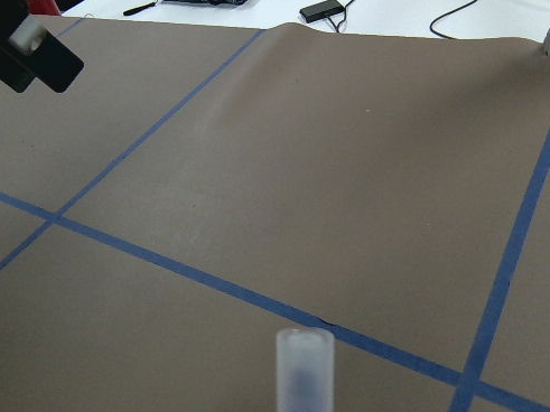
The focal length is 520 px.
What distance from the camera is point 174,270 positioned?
1.406ft

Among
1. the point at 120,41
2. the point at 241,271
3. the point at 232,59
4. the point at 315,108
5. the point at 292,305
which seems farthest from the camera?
the point at 120,41

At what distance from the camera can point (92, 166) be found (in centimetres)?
56.8

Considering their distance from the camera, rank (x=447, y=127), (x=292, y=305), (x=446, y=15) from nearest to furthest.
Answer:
1. (x=292, y=305)
2. (x=447, y=127)
3. (x=446, y=15)

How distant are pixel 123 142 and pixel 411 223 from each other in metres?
0.345

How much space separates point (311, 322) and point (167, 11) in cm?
99.2

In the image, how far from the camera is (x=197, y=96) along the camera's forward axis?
2.071ft

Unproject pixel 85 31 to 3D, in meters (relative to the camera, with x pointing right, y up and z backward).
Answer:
(-0.329, 0.303, -0.882)

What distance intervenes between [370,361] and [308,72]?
15.12 inches

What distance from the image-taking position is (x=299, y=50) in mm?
661

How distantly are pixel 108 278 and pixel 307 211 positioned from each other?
0.179 meters

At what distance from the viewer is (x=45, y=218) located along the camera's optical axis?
0.517 m

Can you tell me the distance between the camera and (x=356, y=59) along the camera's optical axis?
61.4 centimetres

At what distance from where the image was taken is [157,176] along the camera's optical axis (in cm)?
52.9

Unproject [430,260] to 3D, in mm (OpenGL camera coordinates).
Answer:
(113, -40, -382)

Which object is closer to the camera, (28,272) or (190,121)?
(28,272)

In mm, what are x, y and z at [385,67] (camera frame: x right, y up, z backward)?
(126, 157, -588)

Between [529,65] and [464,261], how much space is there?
268mm

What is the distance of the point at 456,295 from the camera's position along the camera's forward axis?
35.6 centimetres

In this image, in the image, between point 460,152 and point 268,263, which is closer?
point 268,263

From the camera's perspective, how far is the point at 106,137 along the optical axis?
60.6 centimetres

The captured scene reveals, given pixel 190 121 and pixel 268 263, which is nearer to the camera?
pixel 268 263

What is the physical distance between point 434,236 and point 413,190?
0.054 meters
